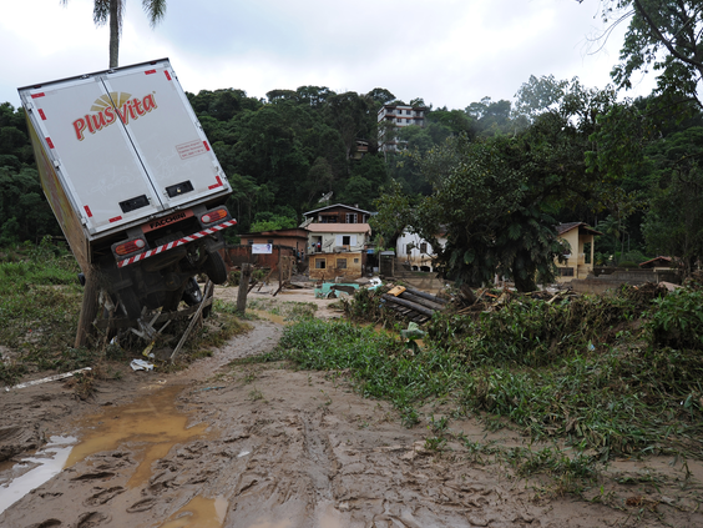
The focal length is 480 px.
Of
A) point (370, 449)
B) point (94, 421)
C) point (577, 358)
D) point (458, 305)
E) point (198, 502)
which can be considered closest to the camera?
point (198, 502)

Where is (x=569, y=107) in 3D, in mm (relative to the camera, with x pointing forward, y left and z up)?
(12900, -5778, 4147)

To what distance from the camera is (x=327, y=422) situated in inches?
185

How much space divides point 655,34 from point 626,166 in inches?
79.2

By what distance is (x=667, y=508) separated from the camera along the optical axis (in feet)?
9.77

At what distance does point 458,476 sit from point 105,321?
20.8 ft

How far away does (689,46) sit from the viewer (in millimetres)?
5257

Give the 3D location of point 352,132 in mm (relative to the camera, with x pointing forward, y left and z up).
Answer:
(61685, -54, 16881)

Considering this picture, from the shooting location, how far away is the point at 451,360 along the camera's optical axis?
7.26 m

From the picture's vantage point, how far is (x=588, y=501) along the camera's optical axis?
10.1ft

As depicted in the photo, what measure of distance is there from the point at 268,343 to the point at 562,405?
6.95 meters

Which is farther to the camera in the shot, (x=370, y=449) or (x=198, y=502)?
(x=370, y=449)

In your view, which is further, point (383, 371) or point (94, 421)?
point (383, 371)

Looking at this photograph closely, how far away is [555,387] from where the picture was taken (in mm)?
5174

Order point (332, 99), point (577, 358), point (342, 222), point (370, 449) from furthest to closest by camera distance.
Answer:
point (332, 99) > point (342, 222) > point (577, 358) > point (370, 449)

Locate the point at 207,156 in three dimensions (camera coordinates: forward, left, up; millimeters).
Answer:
(7459, 2267, 1687)

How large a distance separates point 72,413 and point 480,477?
4381mm

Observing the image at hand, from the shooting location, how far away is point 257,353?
8.93 meters

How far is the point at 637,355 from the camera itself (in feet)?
17.5

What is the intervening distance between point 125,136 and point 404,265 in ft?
110

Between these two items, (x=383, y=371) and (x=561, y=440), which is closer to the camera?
(x=561, y=440)

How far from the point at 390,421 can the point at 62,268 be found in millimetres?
23543

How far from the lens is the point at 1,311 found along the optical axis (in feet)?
33.5
